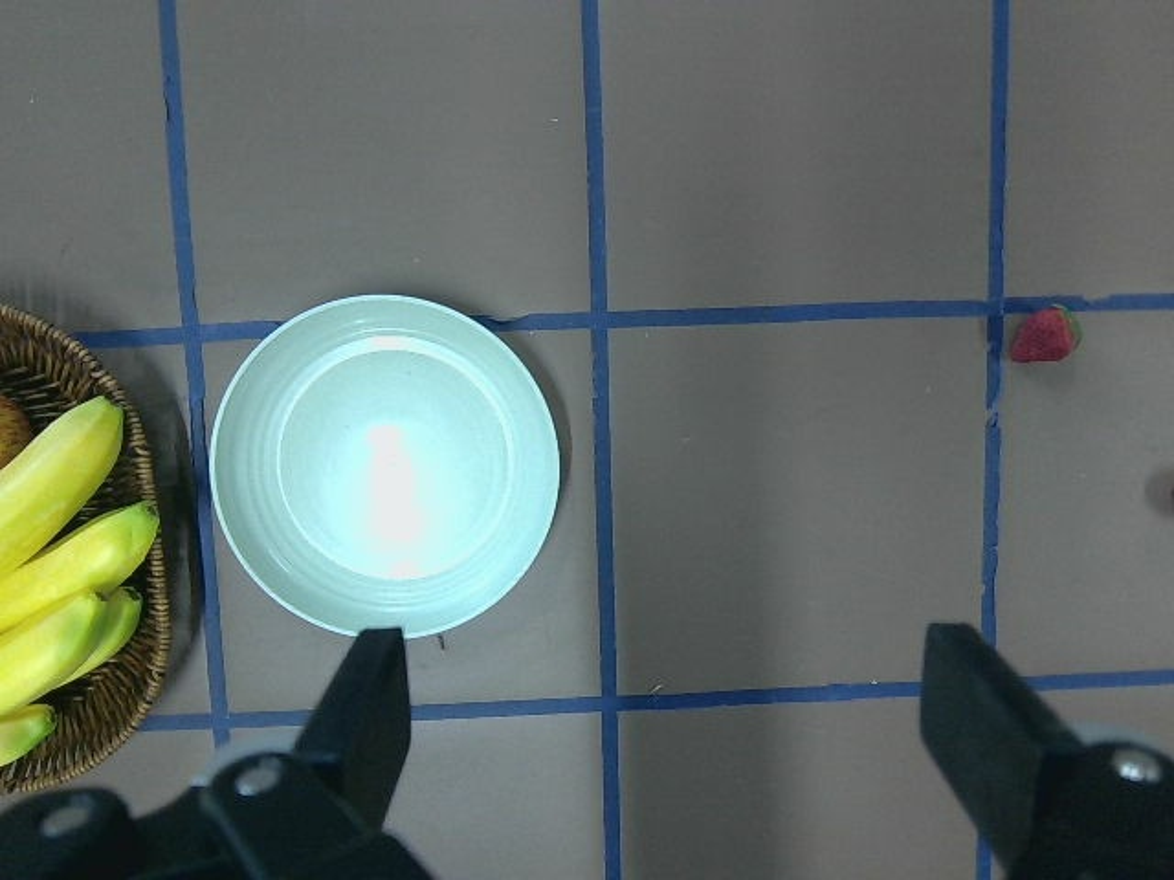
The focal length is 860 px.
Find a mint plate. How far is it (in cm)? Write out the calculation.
Pixel: (382, 466)
Endpoints: (211, 466), (558, 466)
Apparent size = 558 − 211 = 347 px
Real size ≈ 19.6 cm
Depth = focal length × real size / apparent size = 860 × 19.6 / 347 = 48.6 cm
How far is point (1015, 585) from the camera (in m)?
0.536
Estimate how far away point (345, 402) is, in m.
0.502
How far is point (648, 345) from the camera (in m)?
0.511
